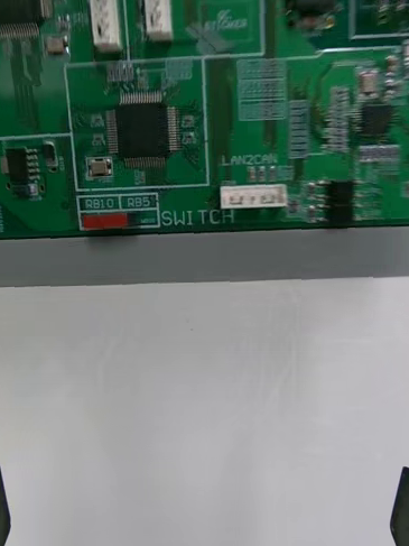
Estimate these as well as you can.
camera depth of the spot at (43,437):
265 mm
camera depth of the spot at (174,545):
277 mm
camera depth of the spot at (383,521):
261 mm
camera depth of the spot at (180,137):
83 mm
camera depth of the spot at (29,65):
81 mm
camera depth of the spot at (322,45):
78 mm
